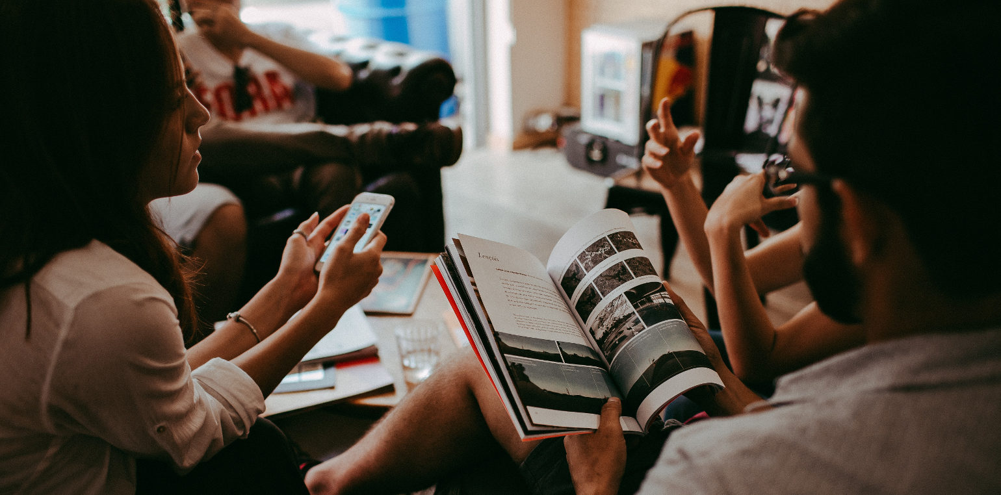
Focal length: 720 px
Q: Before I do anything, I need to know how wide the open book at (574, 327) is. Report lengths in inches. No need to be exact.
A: The open book at (574, 327) has a width of 13 in.
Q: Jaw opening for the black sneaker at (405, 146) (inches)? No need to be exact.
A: The width across the black sneaker at (405, 146) works out to 4 in.
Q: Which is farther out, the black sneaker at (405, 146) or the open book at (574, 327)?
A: For the black sneaker at (405, 146) versus the open book at (574, 327), the deeper object is the black sneaker.
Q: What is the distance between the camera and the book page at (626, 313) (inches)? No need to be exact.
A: The depth of the book page at (626, 313) is 31 in.
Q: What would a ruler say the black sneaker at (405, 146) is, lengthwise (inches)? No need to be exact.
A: The longest measurement of the black sneaker at (405, 146) is around 10 in.
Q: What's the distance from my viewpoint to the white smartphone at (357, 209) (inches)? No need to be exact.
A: The estimated depth of the white smartphone at (357, 209) from the camera is 42 in.
